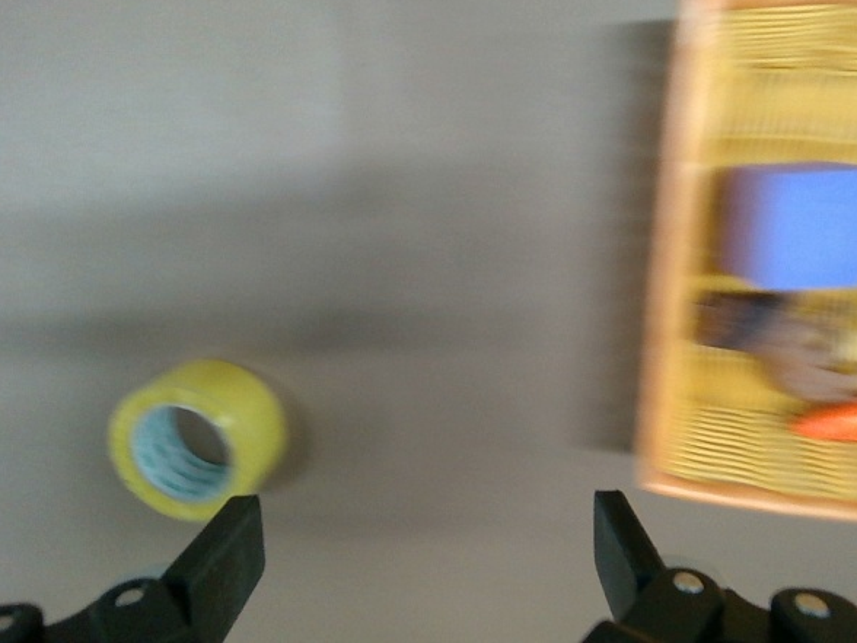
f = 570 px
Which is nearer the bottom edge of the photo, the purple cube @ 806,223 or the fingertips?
The fingertips are closer to the bottom edge than the purple cube @ 806,223.
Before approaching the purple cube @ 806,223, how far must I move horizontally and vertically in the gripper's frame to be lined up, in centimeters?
In gripper coordinates, pointing the fingers straight at the purple cube @ 806,223 calls for a shift of 19 cm to the right and 8 cm up.
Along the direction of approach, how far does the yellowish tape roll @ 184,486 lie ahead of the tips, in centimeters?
Around 25 cm to go.
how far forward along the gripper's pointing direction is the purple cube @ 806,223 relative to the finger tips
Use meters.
0.13 m from the fingertips.
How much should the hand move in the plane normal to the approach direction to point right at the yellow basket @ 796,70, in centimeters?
To center the yellow basket @ 796,70 on the tool axis, the gripper moves 20 cm to the right and 17 cm up.
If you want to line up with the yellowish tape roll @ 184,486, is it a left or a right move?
The answer is left.
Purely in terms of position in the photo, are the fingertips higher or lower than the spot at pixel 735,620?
In the photo, the fingertips appear higher than the spot at pixel 735,620.
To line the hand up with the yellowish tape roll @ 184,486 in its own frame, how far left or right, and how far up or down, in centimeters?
It's 20 cm to the left and 11 cm down.
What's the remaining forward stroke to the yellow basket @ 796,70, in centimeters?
17 cm more.
